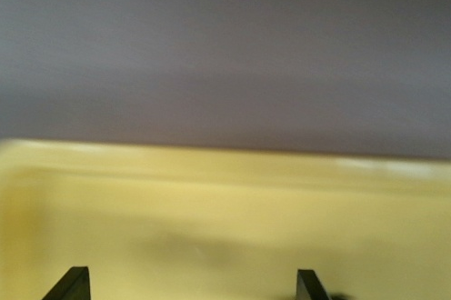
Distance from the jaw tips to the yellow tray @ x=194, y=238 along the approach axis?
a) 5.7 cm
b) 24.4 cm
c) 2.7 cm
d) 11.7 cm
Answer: a
